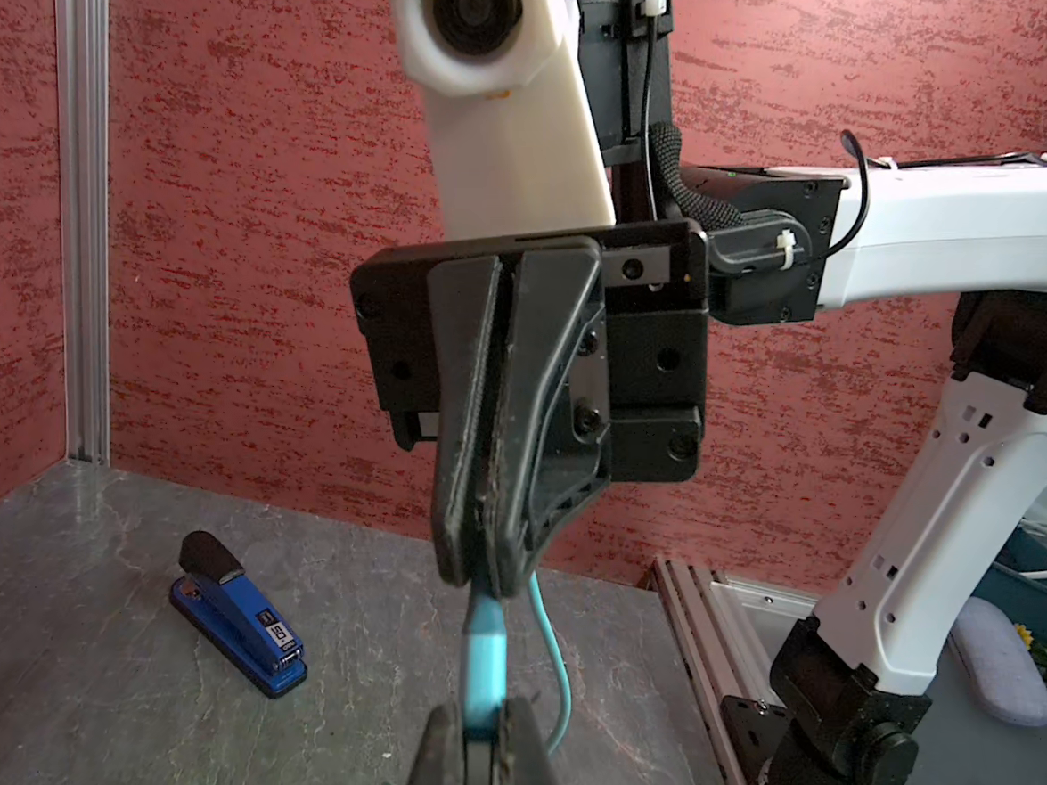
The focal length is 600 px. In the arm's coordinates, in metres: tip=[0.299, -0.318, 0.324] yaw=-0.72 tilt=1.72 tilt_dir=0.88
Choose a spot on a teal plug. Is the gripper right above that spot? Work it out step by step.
Teal plug: at (484, 674)
Where the gripper would land: (480, 729)
Offset right in the picture ≈ -0.001 m
Offset up in the picture ≈ 0.002 m
Picture right, in the arm's axes = (cos(yaw), sin(yaw)) = (cos(-0.72), sin(-0.72)) = (0.752, -0.659)
Picture up, in the arm's axes = (-sin(yaw), cos(yaw)) = (0.659, 0.752)
Move = offset right * picture right + offset up * picture up = -0.001 * (0.752, -0.659) + 0.002 * (0.659, 0.752) = (0.001, 0.002) m
New position = tip + move = (0.299, -0.318) + (0.001, 0.002) = (0.300, -0.316) m
Distance to move = sqrt(0.001^2 + 0.002^2) = 0.002 m
Lined up (within 0.02 m)? 0.002 < 0.02, so yes
